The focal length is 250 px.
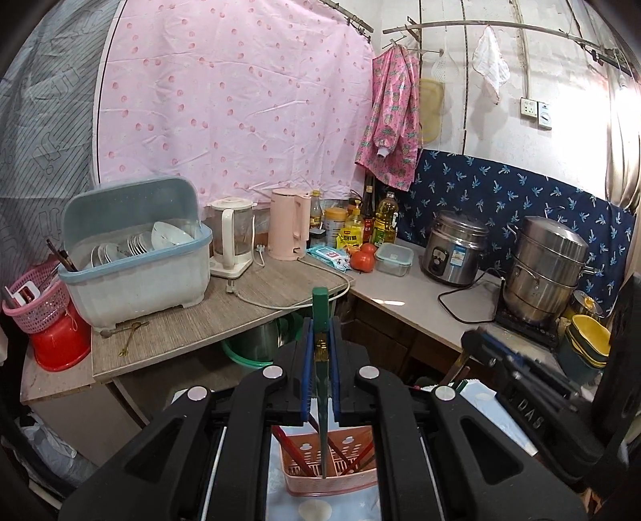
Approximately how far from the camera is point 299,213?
32.50 inches

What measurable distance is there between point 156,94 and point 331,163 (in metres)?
0.838

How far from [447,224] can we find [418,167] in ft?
1.467

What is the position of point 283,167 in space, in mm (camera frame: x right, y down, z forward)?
(-148, -366, 920)

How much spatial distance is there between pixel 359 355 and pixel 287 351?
2.9 centimetres

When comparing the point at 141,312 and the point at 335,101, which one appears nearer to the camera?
the point at 141,312

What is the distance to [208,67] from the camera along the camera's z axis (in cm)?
52.7

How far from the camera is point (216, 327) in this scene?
52.6cm

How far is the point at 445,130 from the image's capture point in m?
1.046

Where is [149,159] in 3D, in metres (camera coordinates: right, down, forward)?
(-0.511, -0.299, 0.557)

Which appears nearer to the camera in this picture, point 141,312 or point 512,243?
point 141,312

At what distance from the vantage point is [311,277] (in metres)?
0.801

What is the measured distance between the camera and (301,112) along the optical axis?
865 mm

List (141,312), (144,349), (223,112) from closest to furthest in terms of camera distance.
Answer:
(144,349), (141,312), (223,112)

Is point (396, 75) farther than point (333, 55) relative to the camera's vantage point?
Yes

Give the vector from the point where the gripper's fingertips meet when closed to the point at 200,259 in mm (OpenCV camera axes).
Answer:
(-287, -37, 406)

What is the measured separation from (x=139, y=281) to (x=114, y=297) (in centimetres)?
7.5

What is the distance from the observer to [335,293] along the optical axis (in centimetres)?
74.8

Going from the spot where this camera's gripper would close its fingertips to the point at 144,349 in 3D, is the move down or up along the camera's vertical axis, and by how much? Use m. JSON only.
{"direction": "down", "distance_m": 0.159}

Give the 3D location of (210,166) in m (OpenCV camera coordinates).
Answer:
(-0.356, -0.301, 0.697)

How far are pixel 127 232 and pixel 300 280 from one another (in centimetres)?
57.1

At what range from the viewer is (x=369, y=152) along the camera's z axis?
103.8 cm

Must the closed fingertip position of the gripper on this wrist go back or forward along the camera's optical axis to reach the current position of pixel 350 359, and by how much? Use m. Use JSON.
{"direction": "back", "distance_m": 0.042}

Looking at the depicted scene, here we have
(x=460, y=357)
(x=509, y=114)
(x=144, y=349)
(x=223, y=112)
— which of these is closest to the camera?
(x=460, y=357)

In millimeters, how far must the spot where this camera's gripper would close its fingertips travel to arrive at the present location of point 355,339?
959

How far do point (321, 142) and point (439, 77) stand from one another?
79.3cm

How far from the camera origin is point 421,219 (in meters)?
1.220
